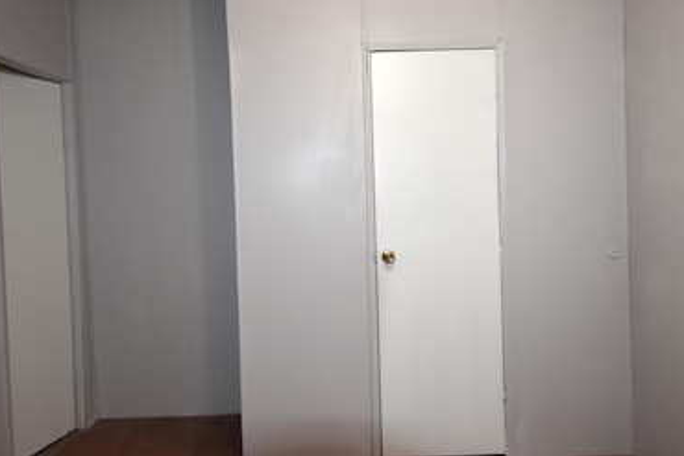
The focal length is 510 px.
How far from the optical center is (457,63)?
8.18 ft

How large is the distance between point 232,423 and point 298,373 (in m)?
0.82

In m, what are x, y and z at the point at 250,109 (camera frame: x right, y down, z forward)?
(-0.46, -0.60, 2.50)

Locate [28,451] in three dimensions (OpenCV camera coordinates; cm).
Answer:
(-167, 118, 276)

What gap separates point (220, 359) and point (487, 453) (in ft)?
5.30

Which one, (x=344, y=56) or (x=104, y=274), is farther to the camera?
(x=104, y=274)

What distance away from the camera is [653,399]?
8.28ft

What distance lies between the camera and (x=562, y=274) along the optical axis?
2.61m

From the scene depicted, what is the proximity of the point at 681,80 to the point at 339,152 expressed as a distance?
5.05 ft

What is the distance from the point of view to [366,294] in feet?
8.55

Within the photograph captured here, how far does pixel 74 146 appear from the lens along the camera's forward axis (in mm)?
2951

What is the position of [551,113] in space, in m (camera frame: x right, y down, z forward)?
(1.06, -0.59, 2.53)

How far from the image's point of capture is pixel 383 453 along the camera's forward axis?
106 inches

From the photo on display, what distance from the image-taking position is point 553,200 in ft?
8.46

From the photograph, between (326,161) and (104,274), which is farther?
(104,274)

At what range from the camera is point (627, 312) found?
264 cm

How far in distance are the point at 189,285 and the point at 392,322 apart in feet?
4.34

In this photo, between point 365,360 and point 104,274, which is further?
point 104,274

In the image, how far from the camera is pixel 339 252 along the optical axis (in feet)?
8.47

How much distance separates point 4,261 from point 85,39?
1.42 m

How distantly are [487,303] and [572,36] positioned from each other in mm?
1417
